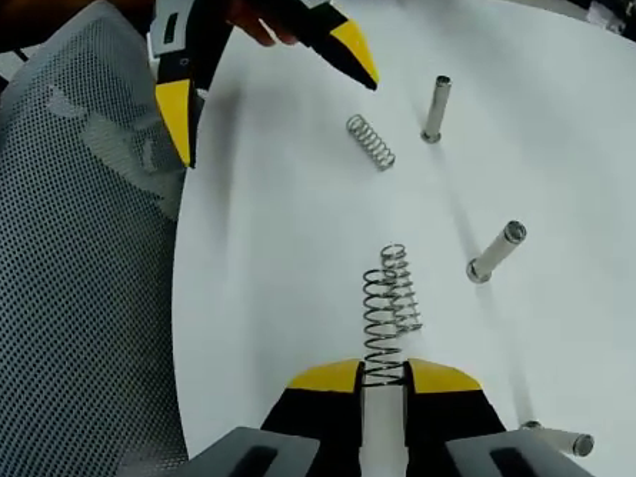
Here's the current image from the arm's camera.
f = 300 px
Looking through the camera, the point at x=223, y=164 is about 0.238 m away.
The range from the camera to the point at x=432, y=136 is 0.217 m.
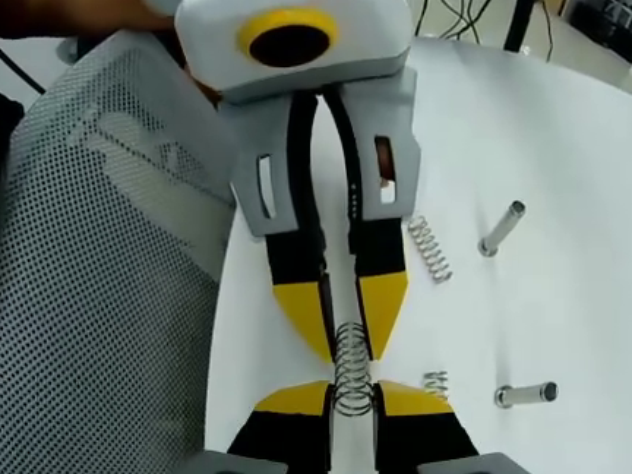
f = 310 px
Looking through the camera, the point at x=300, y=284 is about 0.132 m away.
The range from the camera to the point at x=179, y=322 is 0.226 m.
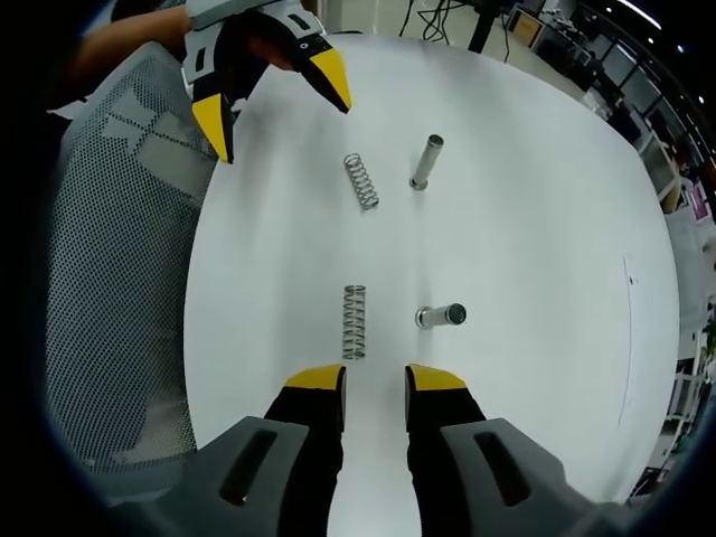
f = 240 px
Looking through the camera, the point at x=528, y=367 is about 0.159 m away.
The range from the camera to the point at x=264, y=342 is 0.157 m.
